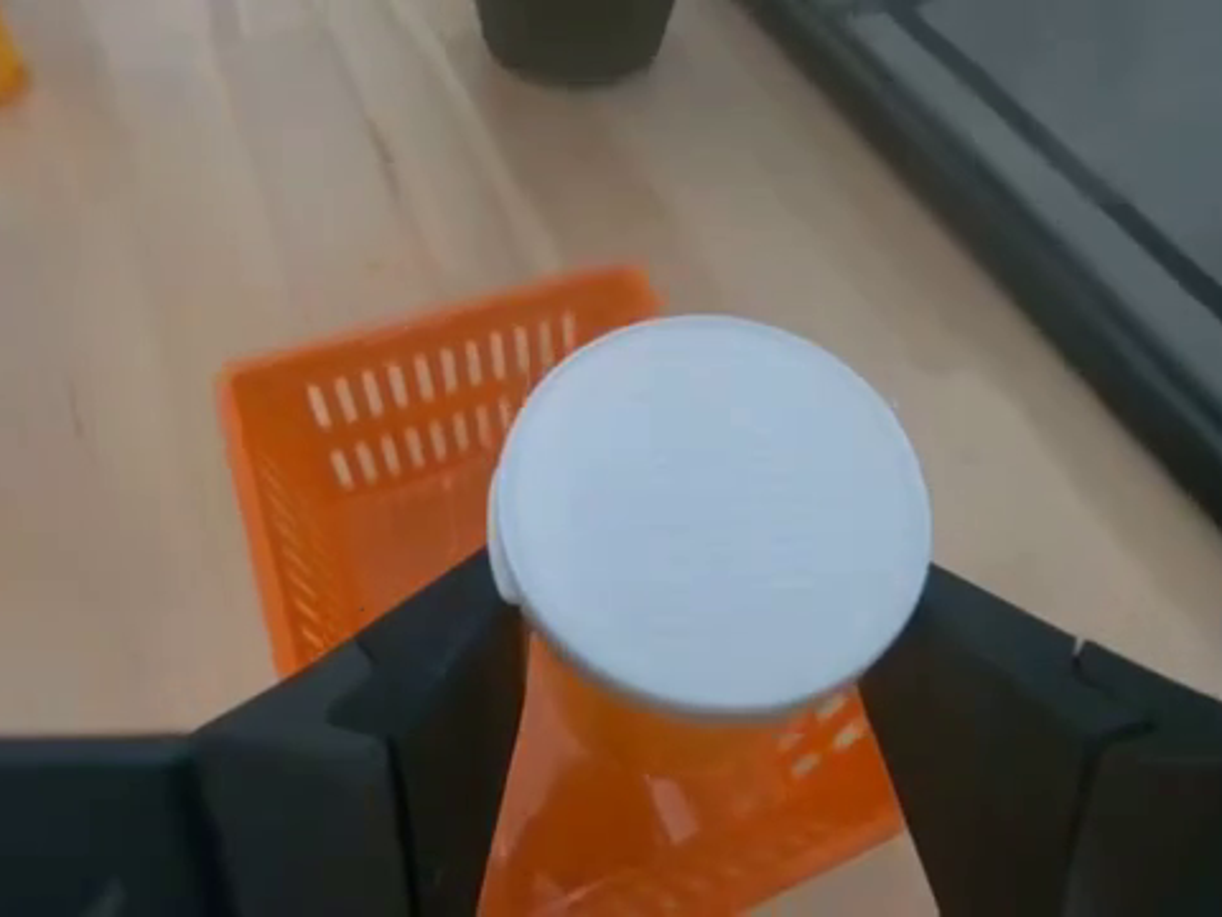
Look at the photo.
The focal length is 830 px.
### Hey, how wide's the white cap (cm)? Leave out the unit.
4.7

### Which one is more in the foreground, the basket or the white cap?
white cap

